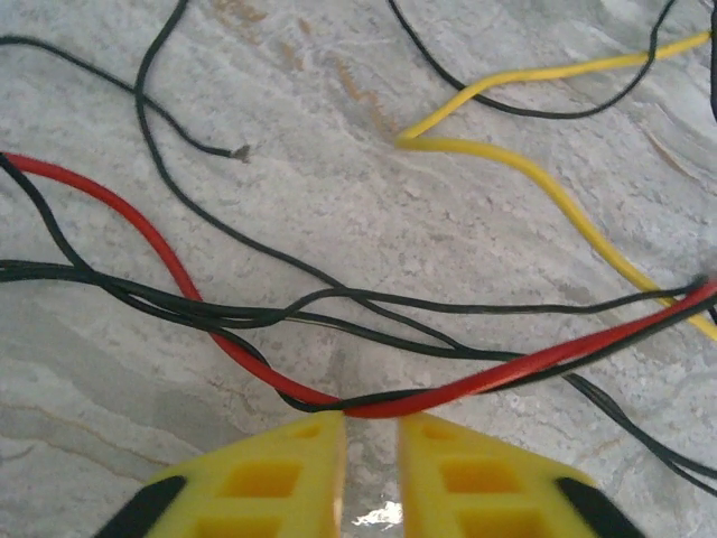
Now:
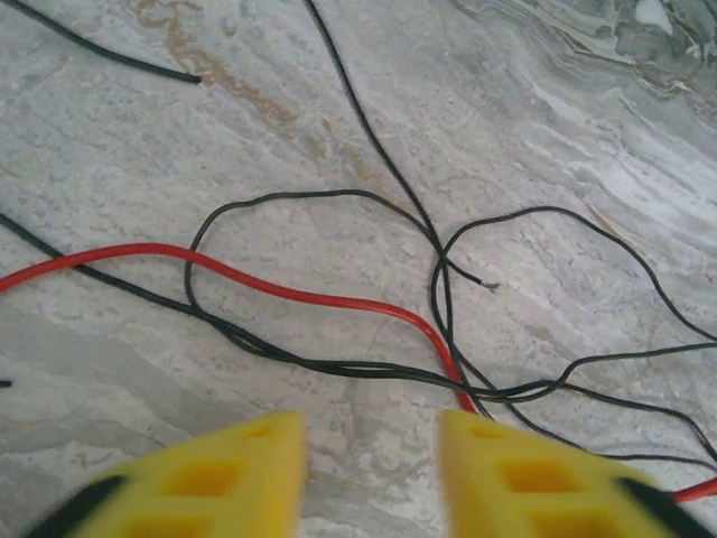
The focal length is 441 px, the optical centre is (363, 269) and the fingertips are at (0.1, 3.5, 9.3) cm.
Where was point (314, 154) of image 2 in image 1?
[288, 65]
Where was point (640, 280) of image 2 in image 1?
[708, 229]
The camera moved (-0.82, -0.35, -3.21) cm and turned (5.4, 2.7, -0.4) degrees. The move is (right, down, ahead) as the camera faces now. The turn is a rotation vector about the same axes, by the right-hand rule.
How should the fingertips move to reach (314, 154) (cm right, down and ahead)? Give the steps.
Match in image 1: (288, 65)
Lens distortion: small
Corrected for the turn = (288, 65) rotated by (-5.4, -2.7, 0.4) degrees = (271, 111)
Parallax in x = 271 - 314 = -43 px
Pixels from centre = 271 - 363 = -92 px
Depth = (focal length * move right - pixels from centre * move ahead) / parallax = (441 * (-0.82) - (-92) * (-3.21)) / (-43) = (-361.62 - 295.32) / (-43) = -656.94 / (-43) = 15.3 cm
Right of the camera = (x - centre x) * depth / focal length = (314 - 363) * 15.3 / 441 = -1.7 cm
Down from the camera = (y - centre y) * depth / focal length = (154 - 269) * 15.3 / 441 = -4.0 cm
From the fingertips = (right, down, depth) - fingertips = (-1.7, -4.0, 15.3) - (0.1, 3.5, 9.3) = (-1.8, -7.5, 6.0) cm
Would closing now pinch that exact spot? no
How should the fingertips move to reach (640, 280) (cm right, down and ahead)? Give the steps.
Match in image 1: (708, 229)
Lens distortion: small
Corrected for the turn = (708, 229) rotated by (-5.4, -2.7, 0.4) degrees = (675, 274)
Parallax in x = 675 - 640 = 35 px
Pixels from centre = 675 - 363 = 312 px
Depth = (focal length * move right - pixels from centre * move ahead) / parallax = (441 * (-0.82) - 312 * (-3.21)) / 35 = (-361.62 - (-1001.52)) / 35 = 639.9 / 35 = 18.3 cm
Right of the camera = (x - centre x) * depth / focal length = (640 - 363) * 18.3 / 441 = 11.5 cm
Down from the camera = (y - centre y) * depth / focal length = (280 - 269) * 18.3 / 441 = 0.5 cm
From the fingertips = (right, down, depth) - fingertips = (11.5, 0.5, 18.3) - (0.1, 3.5, 9.3) = (11.4, -3.0, 9.0) cm
Would closing now pinch that exact spot? no
